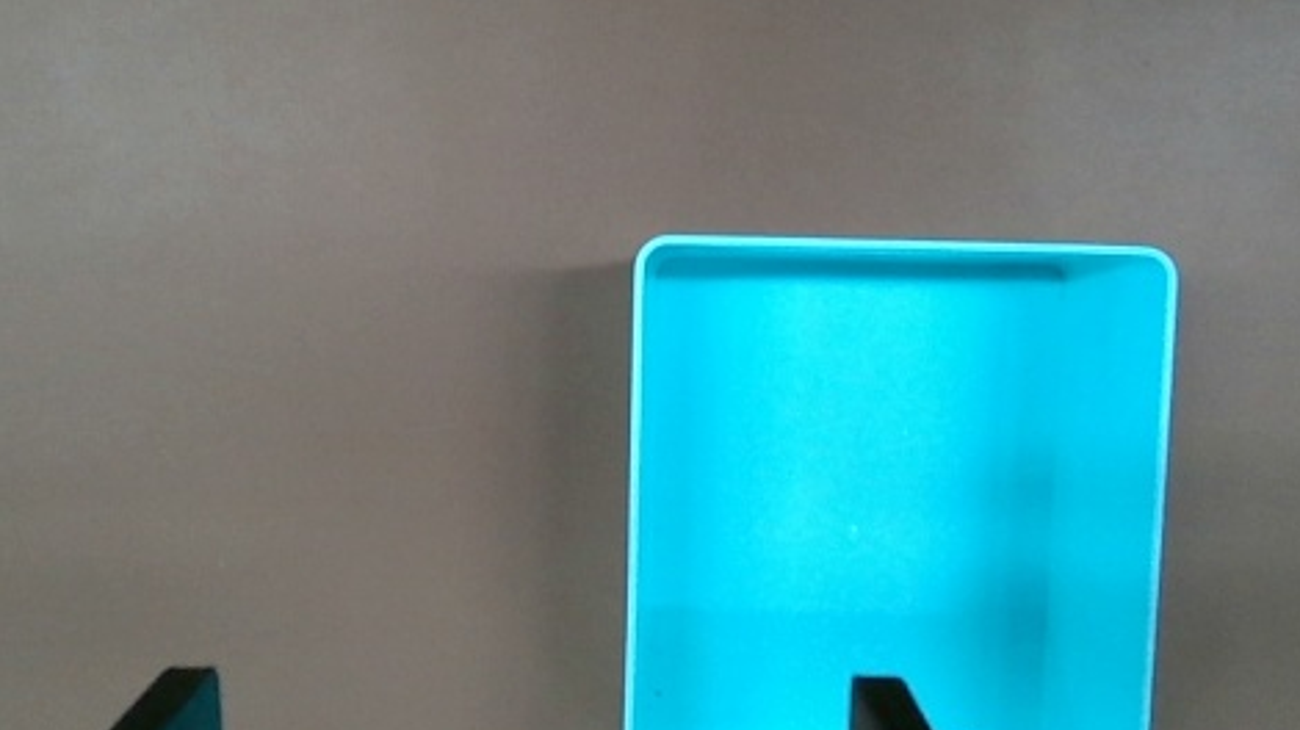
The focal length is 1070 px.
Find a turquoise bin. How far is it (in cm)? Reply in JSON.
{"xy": [900, 441], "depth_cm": 58.0}
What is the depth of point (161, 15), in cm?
57.8
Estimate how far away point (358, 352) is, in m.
0.586
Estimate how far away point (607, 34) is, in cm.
57.3
